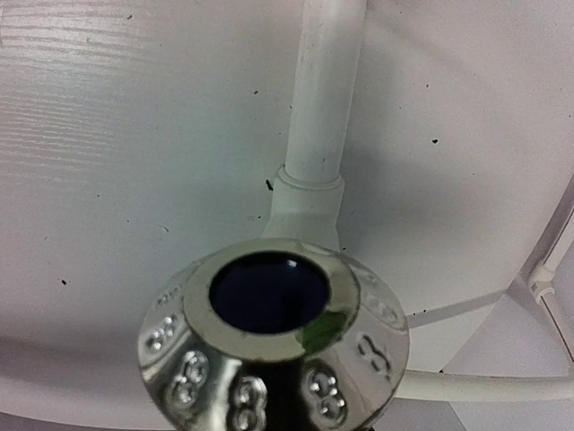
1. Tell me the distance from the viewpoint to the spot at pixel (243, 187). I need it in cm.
15.8
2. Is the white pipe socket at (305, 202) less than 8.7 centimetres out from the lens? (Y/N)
N.
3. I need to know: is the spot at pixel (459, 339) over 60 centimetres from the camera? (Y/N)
N.
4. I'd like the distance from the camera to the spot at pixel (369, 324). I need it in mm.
78
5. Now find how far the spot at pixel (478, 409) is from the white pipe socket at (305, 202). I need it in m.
0.551
